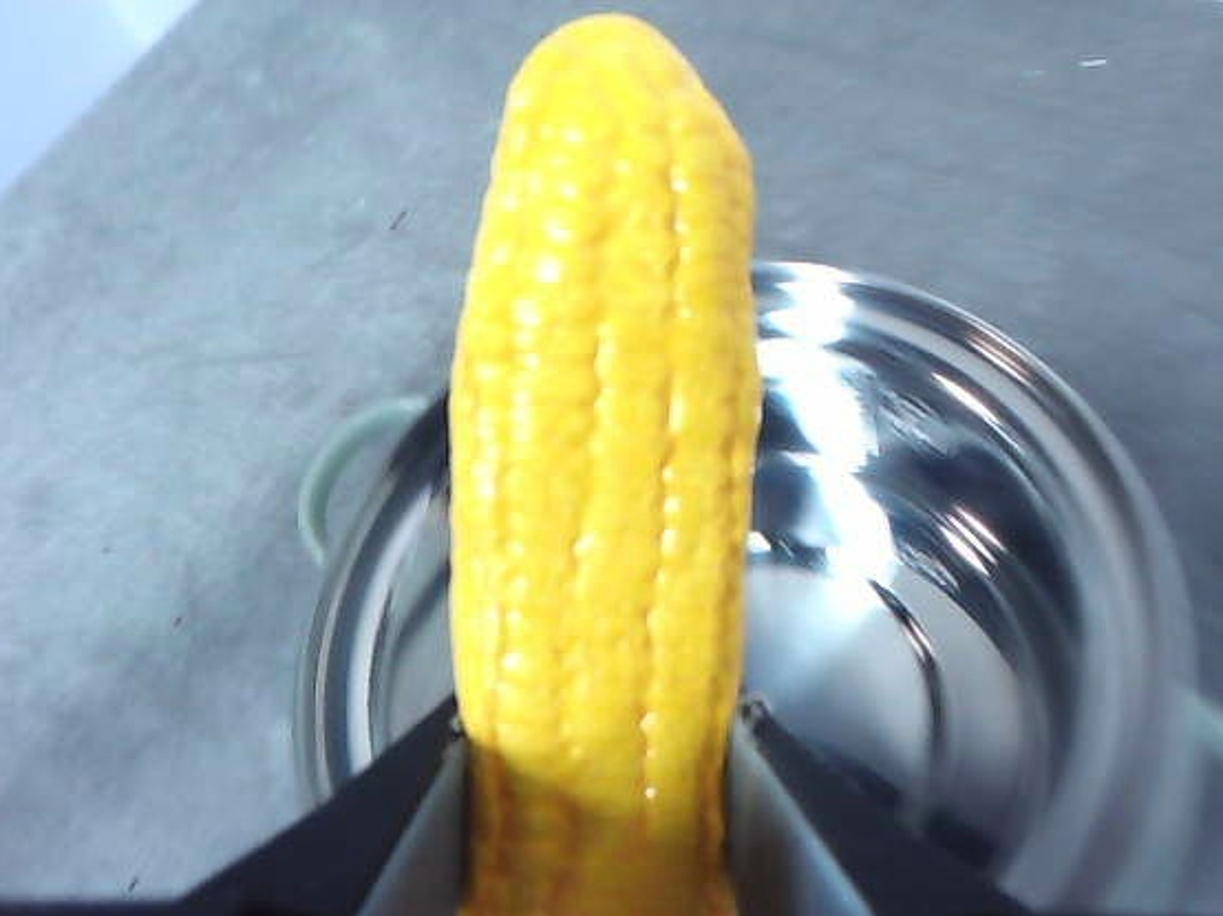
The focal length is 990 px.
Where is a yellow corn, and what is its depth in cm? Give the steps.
Location: (605, 385)
Opposite edges: (454, 536), (743, 539)
Size in the image = √((743 - 454)² + (539 - 536)²) = 289 px
True size ≈ 3.5 cm
Depth = focal length × true size / size in the image = 990 × 3.5 / 289 = 12.0 cm
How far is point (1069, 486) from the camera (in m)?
0.256
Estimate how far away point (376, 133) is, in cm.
63.5
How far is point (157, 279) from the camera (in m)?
0.628
